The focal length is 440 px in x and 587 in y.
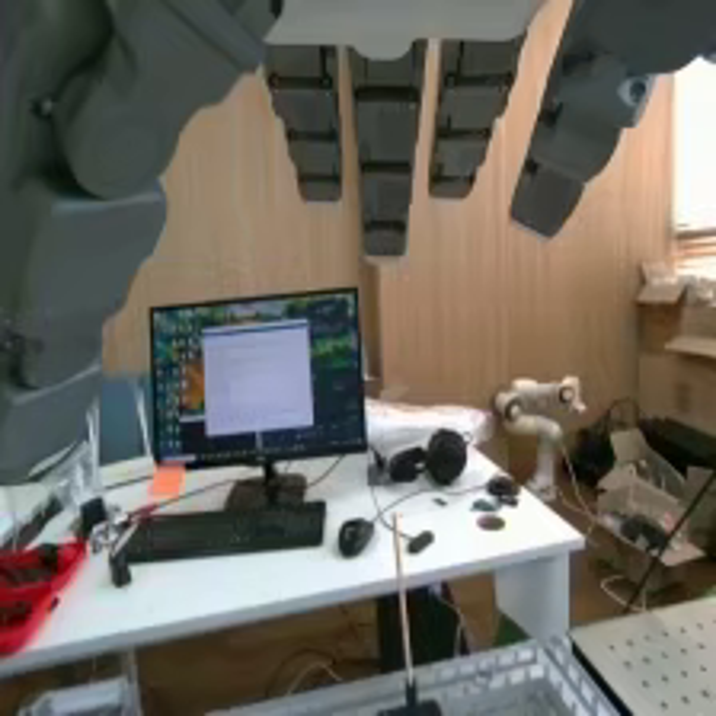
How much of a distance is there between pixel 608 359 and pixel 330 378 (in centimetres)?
254.2

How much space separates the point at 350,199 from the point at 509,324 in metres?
1.155

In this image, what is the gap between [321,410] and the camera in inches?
43.73

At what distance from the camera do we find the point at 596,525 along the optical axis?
2.400 m

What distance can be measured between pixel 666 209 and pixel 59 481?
3.558 metres

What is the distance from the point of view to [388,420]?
118.6cm

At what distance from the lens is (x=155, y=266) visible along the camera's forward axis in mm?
2442

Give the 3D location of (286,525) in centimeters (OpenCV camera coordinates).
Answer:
(-16.8, 28.1, 96.4)

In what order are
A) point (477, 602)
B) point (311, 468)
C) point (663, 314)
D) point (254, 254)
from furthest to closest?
point (663, 314), point (254, 254), point (477, 602), point (311, 468)

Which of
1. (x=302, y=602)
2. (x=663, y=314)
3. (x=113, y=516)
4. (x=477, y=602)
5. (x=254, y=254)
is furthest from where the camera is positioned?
(x=663, y=314)

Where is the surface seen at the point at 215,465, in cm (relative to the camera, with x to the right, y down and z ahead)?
(-37.0, 20.6, 110.3)

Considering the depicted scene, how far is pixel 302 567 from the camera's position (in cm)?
84.7

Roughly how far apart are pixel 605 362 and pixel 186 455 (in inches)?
110.10

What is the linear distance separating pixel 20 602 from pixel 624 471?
2389 millimetres

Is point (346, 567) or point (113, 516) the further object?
point (113, 516)

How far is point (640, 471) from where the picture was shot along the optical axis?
2.289m

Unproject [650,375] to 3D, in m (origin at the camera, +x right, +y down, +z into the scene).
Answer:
(1.933, 0.096, 2.916)

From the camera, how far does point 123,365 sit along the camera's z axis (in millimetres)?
2442

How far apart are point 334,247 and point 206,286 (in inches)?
29.66

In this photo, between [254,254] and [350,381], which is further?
[254,254]

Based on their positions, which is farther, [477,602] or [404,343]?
[404,343]

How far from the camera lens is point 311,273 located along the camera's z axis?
2.586 metres

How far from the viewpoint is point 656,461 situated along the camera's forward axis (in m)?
2.208
